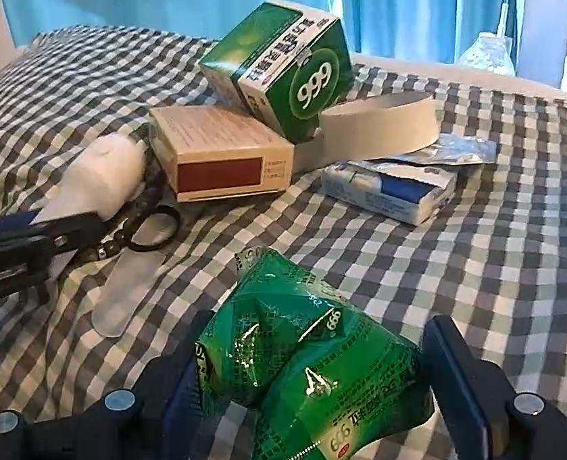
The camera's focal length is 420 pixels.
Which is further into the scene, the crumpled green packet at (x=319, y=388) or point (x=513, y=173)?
That would be point (x=513, y=173).
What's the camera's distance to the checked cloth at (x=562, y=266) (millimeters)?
Estimated at 167 millimetres.
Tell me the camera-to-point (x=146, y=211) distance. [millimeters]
Its depth is about 265 millimetres.
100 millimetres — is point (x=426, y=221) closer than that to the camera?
nope
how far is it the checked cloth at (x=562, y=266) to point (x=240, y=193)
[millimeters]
Somewhere around 180 millimetres.
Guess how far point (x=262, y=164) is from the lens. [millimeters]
Estimated at 244 millimetres.
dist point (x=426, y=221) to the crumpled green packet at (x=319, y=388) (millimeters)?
Roughly 161 millimetres in a straight line.
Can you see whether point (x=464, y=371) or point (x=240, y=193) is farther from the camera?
My answer is point (x=240, y=193).
